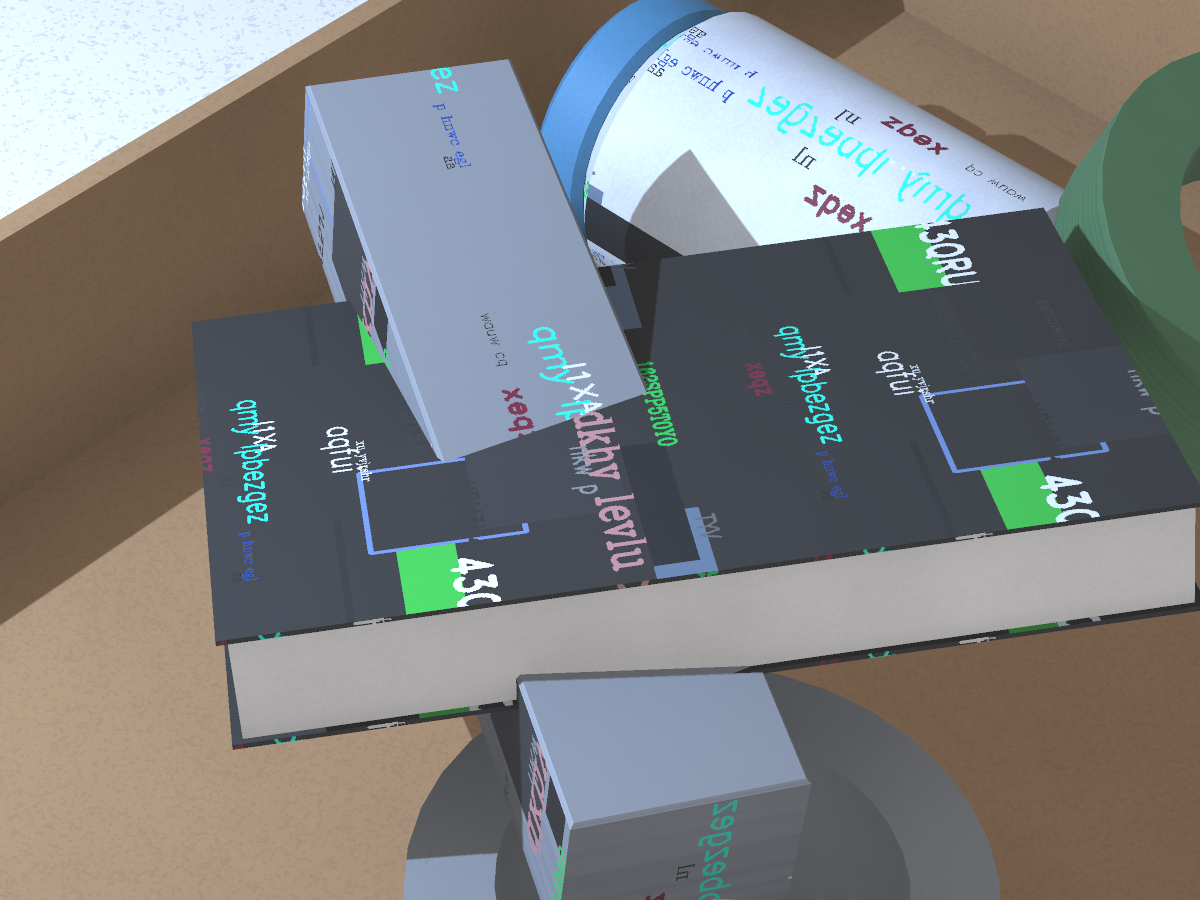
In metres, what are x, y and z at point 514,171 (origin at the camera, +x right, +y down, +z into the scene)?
(-0.017, -0.057, 0.715)

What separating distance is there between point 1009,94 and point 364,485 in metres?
0.29

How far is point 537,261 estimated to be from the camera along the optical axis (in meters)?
0.70

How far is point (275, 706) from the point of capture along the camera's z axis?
62.2cm

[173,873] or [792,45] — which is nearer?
[173,873]

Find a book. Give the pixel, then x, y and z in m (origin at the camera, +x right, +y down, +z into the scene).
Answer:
(698, 498), at (0.018, 0.009, 0.640)

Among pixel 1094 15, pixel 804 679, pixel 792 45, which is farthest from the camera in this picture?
pixel 1094 15

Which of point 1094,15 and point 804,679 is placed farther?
point 1094,15

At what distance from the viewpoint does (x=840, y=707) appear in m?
0.67

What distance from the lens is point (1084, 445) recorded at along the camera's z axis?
0.65 m

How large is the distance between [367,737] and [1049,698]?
5.66 inches

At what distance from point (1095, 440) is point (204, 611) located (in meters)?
0.21

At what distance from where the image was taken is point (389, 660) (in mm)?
621

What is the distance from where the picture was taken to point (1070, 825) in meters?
0.71

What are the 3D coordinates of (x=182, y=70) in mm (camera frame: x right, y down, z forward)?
(-106, -96, 889)

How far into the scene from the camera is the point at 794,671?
0.74m

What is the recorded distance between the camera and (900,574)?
24.66 inches

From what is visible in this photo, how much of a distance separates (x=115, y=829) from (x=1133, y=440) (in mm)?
219
